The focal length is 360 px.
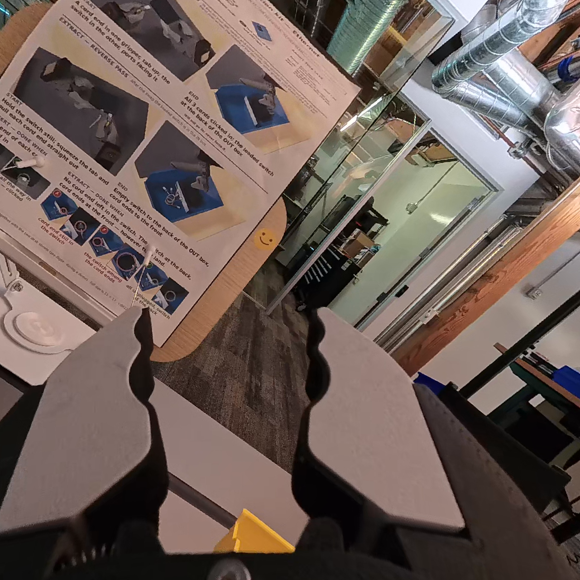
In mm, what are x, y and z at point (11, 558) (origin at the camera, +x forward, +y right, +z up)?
(46, -43, -42)

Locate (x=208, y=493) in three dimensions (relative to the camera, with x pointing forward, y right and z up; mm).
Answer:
(441, -110, -269)

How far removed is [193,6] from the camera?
1.345 ft

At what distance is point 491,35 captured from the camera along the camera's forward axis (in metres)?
2.66

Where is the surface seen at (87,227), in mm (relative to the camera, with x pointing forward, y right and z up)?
(355, -211, 63)

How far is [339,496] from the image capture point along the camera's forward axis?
0.07 meters

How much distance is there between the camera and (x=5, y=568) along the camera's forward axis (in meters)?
0.04

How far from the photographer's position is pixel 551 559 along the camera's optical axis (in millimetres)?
59

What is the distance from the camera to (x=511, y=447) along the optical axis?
34.83 inches

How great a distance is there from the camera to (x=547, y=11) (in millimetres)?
2353

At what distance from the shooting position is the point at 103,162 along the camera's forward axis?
14.32 inches

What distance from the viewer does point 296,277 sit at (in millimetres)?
4169

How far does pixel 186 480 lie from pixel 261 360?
2524mm

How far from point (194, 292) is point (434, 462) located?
0.34 m
